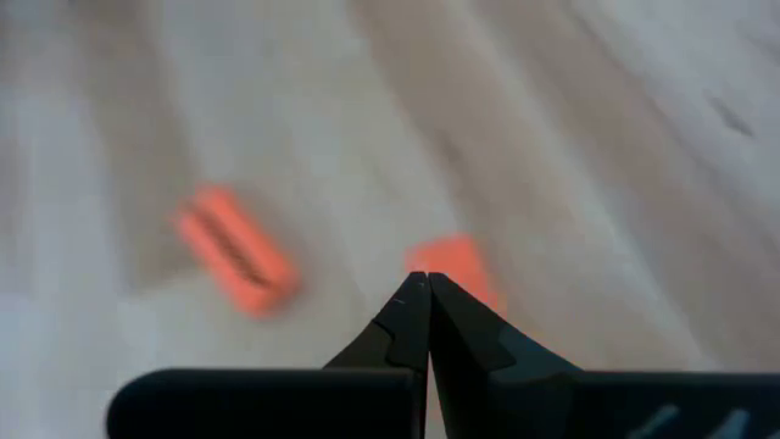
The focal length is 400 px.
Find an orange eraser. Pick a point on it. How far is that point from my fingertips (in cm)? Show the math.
Where the fingertips would meet: at (429, 290), depth ≈ 10.9 cm
Orange eraser: at (241, 256), depth ≈ 14.6 cm
Ahead = object depth - fingertip depth = 14.6 - 10.9 = 3.7 cm
Right of the fingertips ≈ -6.5 cm
Down from the fingertips ≈ -0.6 cm
Straight-line distance = √(ahead² + right² + down²) = √(3.7² + (-6.5)² + (-0.6)²) = 7.5 cm
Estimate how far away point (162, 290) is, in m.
0.162
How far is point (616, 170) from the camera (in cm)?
13.4
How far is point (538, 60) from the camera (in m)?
0.152
